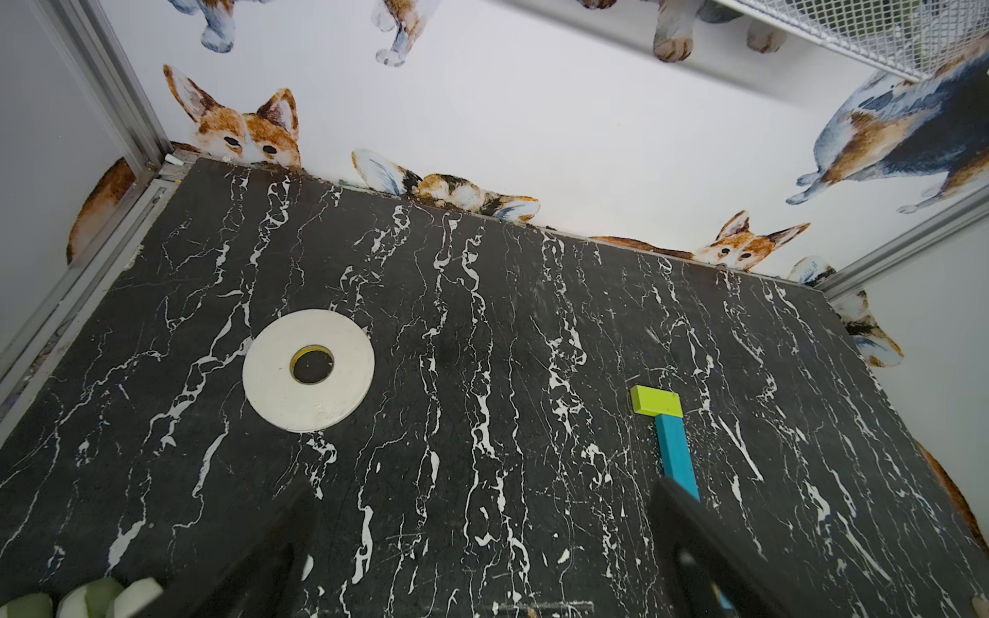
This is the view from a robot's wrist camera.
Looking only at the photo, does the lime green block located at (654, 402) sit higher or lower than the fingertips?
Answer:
higher
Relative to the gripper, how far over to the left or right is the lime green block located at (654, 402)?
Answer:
right 21.0 centimetres
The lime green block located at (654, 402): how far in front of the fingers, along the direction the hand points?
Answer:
26.5 centimetres
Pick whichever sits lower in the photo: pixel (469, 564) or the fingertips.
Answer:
pixel (469, 564)
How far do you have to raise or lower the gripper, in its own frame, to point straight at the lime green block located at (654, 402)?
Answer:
down 20.8 centimetres
